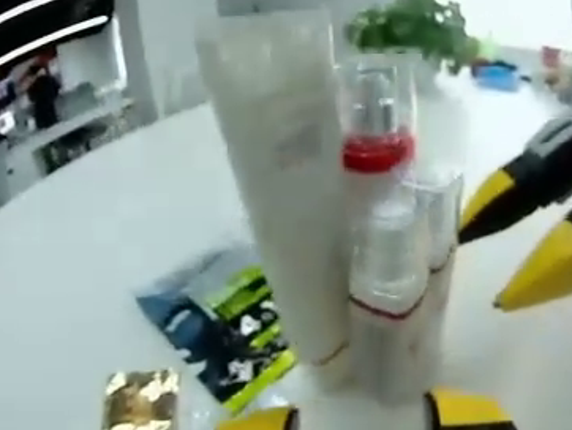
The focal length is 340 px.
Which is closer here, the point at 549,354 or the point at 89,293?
the point at 549,354

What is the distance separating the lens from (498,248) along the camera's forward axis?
0.831ft

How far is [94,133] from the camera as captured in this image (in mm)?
2746

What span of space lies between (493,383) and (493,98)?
86.1cm

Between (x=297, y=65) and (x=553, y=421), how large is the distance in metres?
0.220

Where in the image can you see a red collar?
[376, 149]

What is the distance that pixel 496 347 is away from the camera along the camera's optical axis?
17.4cm

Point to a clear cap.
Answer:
[389, 277]

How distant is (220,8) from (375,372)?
4.017m

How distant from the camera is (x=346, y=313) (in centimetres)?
16.1

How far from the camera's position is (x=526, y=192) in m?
0.139

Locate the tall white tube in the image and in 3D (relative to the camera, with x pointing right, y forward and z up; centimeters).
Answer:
(291, 179), at (0.2, 11.5, 1.2)

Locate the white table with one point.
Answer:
(30, 339)

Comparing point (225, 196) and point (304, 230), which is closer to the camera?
point (304, 230)

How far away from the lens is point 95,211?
1.591 ft

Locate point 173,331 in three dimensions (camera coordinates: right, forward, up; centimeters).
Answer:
(-9.0, 23.8, -8.5)

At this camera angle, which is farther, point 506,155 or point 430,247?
point 506,155

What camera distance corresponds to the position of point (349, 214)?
0.478 ft

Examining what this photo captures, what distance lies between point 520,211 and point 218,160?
48.2 centimetres

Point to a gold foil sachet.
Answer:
(141, 411)

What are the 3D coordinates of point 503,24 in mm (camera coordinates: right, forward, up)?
(1346, 1631, 1327)

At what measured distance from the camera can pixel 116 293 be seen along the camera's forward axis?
29.6 centimetres
